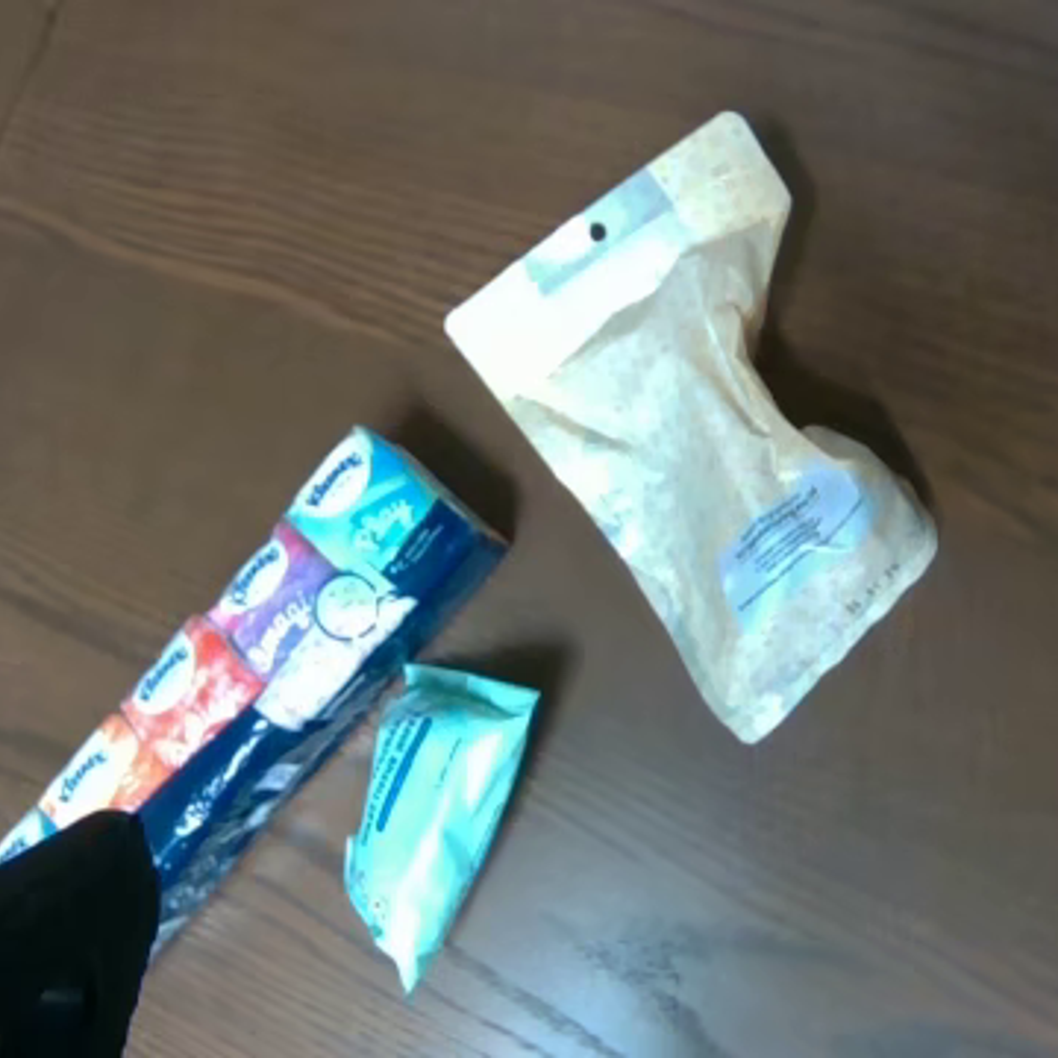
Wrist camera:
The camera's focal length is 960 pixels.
* **grip width for the teal packet:** 5 cm
* **length (the teal packet):** 11 cm
* **depth of the beige pouch:** 36 cm
